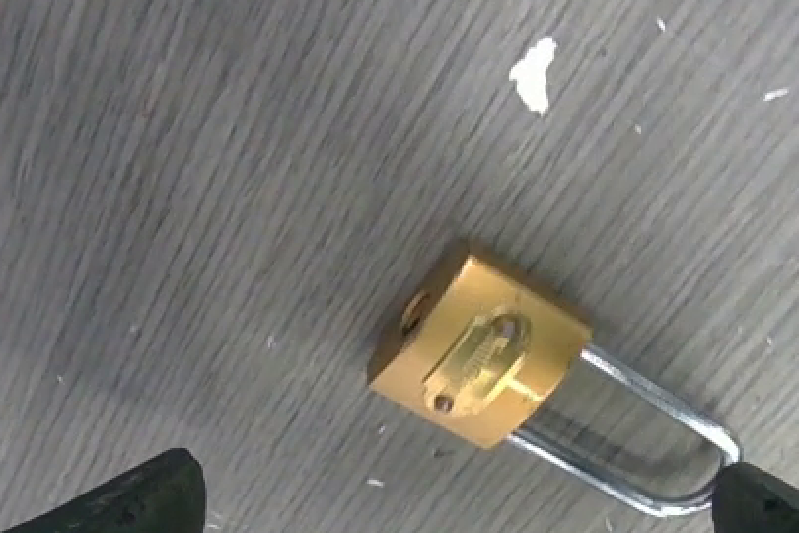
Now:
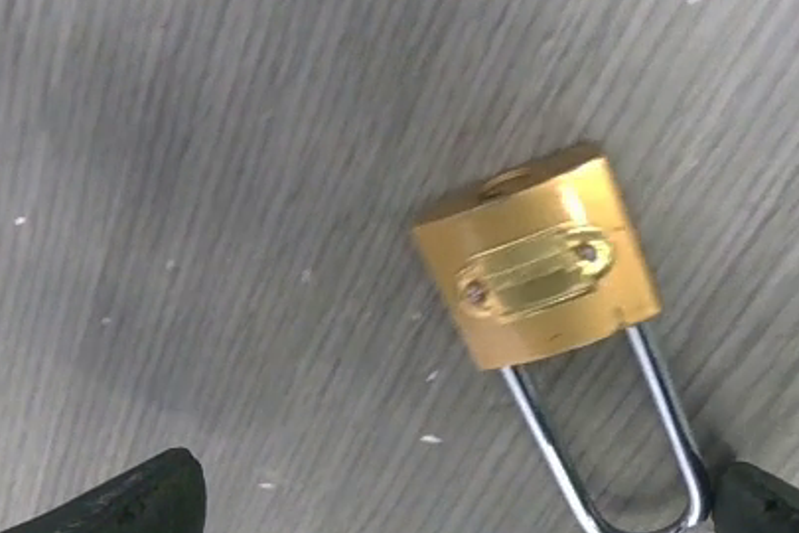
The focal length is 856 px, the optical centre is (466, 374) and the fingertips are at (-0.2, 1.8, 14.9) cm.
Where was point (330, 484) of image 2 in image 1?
[276, 523]
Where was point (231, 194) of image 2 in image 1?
[202, 267]
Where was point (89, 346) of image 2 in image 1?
[39, 401]
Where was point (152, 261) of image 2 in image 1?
[116, 324]
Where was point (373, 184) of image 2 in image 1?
[342, 265]
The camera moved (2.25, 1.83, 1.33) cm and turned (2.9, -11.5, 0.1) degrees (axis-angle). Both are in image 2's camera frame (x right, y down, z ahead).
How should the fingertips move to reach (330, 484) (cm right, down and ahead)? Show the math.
Match in image 1: (276, 523)
Lens distortion: small
With the camera's turn undone = (276, 523) rotated by (-2.9, 11.5, -0.1) degrees = (450, 564)
Parallax in x = 450 - 330 = 120 px
Pixels from centre = 450 - 466 = -16 px
Depth = (focal length * move right - pixels from centre * move ahead) / parallax = (856 * 2.25 - (-16) * 1.33) / 120 = (1926 - (-21.28)) / 120 = 1947.28 / 120 = 16.2 cm
Right of the camera = (x - centre x) * depth / focal length = (330 - 466) * 16.2 / 856 = -2.6 cm
Down from the camera = (y - centre y) * depth / focal length = (484 - 374) * 16.2 / 856 = 2.1 cm
Offset = (right, down, depth) - fingertips = (-2.6, 2.1, 16.2) - (-0.2, 1.8, 14.9) = (-2.4, 0.3, 1.3) cm
Is that point where the fingertips would close? maybe
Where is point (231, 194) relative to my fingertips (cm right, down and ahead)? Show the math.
Match in image 1: (202, 267)
Lens distortion: small
With the camera's turn undone = (202, 267) rotated by (-2.9, 11.5, -0.1) degrees = (382, 315)
Parallax in x = 382 - 231 = 151 px
Pixels from centre = 382 - 466 = -84 px
Depth = (focal length * move right - pixels from centre * move ahead) / parallax = (856 * 2.25 - (-84) * 1.33) / 151 = (1926 - (-111.72)) / 151 = 2037.72 / 151 = 13.5 cm
Right of the camera = (x - centre x) * depth / focal length = (231 - 466) * 13.5 / 856 = -3.7 cm
Down from the camera = (y - centre y) * depth / focal length = (194 - 374) * 13.5 / 856 = -2.8 cm
Offset = (right, down, depth) - fingertips = (-3.7, -2.8, 13.5) - (-0.2, 1.8, 14.9) = (-3.5, -4.6, -1.4) cm
Is that point where the fingertips would close? no
